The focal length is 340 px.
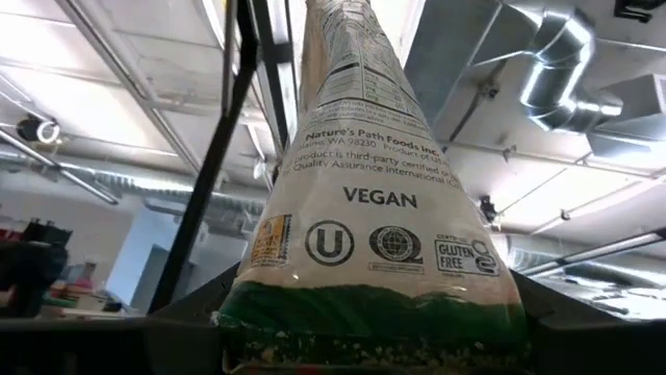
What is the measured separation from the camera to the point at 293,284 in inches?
2.40

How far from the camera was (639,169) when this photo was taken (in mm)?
2582

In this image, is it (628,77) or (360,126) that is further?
(628,77)

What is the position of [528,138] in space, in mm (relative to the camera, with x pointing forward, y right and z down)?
(2459, 1446, -386)

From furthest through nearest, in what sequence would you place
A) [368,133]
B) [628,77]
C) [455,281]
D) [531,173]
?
[531,173] > [628,77] > [368,133] > [455,281]

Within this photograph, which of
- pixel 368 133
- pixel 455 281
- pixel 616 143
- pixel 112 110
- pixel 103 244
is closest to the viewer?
pixel 455 281

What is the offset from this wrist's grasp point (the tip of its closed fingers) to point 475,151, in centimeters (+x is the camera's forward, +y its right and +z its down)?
(256.6, 113.4, -32.9)

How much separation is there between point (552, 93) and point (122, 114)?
3519mm

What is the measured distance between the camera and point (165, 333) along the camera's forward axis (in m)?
0.037

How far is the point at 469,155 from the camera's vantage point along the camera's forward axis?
2.724m

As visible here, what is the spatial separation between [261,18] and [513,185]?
2.873 metres

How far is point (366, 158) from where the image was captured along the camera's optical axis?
79 millimetres

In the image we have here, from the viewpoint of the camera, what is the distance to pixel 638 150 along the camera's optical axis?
7.129 feet

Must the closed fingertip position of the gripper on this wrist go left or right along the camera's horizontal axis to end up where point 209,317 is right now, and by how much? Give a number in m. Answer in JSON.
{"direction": "left", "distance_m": 0.031}

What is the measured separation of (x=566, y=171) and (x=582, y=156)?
0.588 ft

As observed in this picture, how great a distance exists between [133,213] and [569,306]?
4.706 metres

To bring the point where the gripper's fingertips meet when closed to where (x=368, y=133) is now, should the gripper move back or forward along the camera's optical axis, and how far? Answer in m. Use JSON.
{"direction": "back", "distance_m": 0.025}

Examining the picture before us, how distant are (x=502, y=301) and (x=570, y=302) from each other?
1.3 cm

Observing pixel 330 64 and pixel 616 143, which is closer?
pixel 330 64

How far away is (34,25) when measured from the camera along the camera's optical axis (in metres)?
2.447

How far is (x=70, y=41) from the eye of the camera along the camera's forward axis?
8.308 feet

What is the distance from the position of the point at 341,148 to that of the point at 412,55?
194.6 cm

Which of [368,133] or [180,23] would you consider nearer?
[368,133]

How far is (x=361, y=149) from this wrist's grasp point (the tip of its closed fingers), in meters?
0.040

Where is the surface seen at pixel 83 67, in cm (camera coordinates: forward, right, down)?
(276.7, -205.1, -102.3)

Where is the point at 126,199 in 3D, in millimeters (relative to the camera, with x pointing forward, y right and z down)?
(4135, -2526, 109)

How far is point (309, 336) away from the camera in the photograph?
0.189 ft
